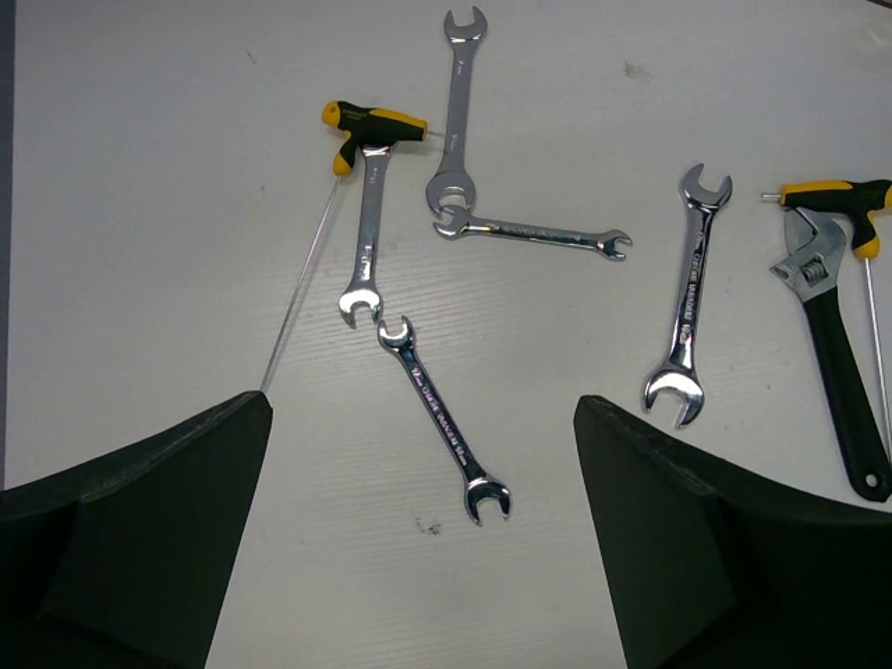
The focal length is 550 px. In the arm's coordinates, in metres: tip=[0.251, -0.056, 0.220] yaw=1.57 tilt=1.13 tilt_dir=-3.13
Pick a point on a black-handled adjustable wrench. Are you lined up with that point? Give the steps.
Black-handled adjustable wrench: at (835, 363)
Where the gripper would land, going straight down: (444, 449)
Error right in the image: about 0.248 m
Error up in the image: about 0.052 m
Image right, in the arm's axes = (cos(yaw), sin(yaw)) = (cos(1.57), sin(1.57)) = (0.001, 1.000)
Image up, in the arm's axes = (-sin(yaw), cos(yaw)) = (-1.000, 0.001)
Move = error right * image right + error up * image up = 0.248 * (0.001, 1.000) + 0.052 * (-1.000, 0.001) = (-0.052, 0.248) m
Target = tip + move = (0.251, -0.056) + (-0.052, 0.248) = (0.199, 0.192) m
Distance to move = sqrt((-0.052)^2 + 0.248^2) = 0.253 m
Lined up (within 0.02 m)? 0.253 >= 0.02, so no
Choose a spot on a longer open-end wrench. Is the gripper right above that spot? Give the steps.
Longer open-end wrench: at (686, 293)
Where the gripper would land, going straight down: (444, 449)
Error right in the image: about 0.161 m
Error up in the image: about 0.101 m
Image right, in the arm's axes = (cos(yaw), sin(yaw)) = (cos(1.57), sin(1.57)) = (0.001, 1.000)
Image up, in the arm's axes = (-sin(yaw), cos(yaw)) = (-1.000, 0.001)
Move = error right * image right + error up * image up = 0.161 * (0.001, 1.000) + 0.101 * (-1.000, 0.001) = (-0.101, 0.161) m
Target = tip + move = (0.251, -0.056) + (-0.101, 0.161) = (0.150, 0.105) m
Distance to move = sqrt((-0.101)^2 + 0.161^2) = 0.190 m
Lined up (within 0.02 m)? 0.190 >= 0.02, so no
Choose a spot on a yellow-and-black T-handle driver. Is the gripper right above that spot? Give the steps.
Yellow-and-black T-handle driver: at (374, 124)
Where the gripper would land, going straight down: (444, 449)
Error right in the image: about -0.048 m
Error up in the image: about 0.222 m
Image right, in the arm's axes = (cos(yaw), sin(yaw)) = (cos(1.57), sin(1.57)) = (0.001, 1.000)
Image up, in the arm's axes = (-sin(yaw), cos(yaw)) = (-1.000, 0.001)
Move = error right * image right + error up * image up = -0.048 * (0.001, 1.000) + 0.222 * (-1.000, 0.001) = (-0.222, -0.048) m
Target = tip + move = (0.251, -0.056) + (-0.222, -0.048) = (0.029, -0.104) m
Distance to move = sqrt((-0.222)^2 + (-0.048)^2) = 0.227 m
Lined up (within 0.02 m)? 0.227 >= 0.02, so no
